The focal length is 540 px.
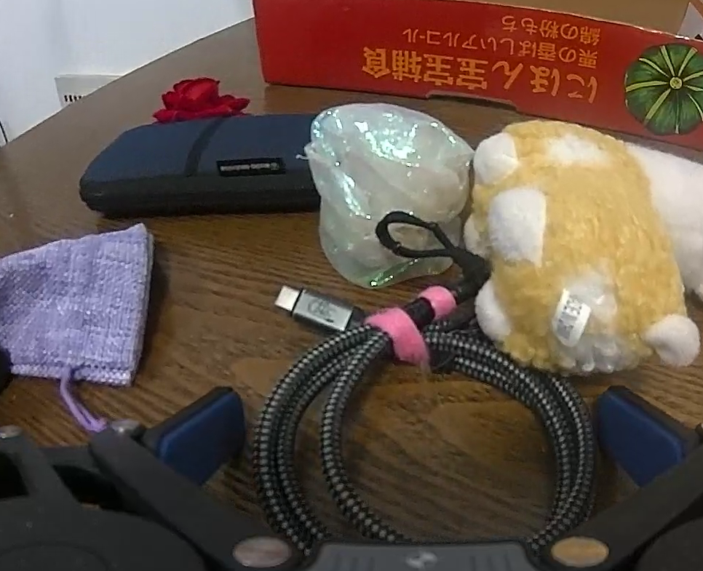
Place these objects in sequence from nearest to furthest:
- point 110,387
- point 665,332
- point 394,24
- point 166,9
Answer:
1. point 665,332
2. point 110,387
3. point 394,24
4. point 166,9

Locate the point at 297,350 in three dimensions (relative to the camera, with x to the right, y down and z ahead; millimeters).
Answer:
(-18, 22, 181)

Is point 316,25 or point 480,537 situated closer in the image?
point 480,537

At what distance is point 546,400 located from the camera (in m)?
0.14

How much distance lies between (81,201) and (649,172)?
0.28 metres

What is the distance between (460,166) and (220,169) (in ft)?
0.35

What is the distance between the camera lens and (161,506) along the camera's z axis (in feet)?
0.22

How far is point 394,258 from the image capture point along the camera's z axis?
7.39 inches

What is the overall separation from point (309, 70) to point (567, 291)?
29.9 centimetres

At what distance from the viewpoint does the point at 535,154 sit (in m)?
0.16

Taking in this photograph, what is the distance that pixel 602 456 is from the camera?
135 millimetres

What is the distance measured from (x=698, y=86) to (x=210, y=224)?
0.909ft

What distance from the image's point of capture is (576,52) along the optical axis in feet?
0.90

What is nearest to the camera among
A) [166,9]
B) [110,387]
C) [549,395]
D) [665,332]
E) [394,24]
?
[665,332]

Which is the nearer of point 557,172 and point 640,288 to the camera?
point 640,288

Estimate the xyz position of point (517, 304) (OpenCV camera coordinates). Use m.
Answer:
(0.041, 0.005, 0.131)

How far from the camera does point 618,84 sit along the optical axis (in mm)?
274

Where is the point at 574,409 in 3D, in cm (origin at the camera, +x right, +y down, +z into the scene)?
(6.0, 3.5, 13.6)

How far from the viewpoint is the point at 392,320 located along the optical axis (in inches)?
6.23

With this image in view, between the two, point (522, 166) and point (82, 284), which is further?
point (82, 284)

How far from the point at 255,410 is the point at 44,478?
0.10m

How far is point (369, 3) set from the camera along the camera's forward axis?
1.014 ft

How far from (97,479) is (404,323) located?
0.10 m
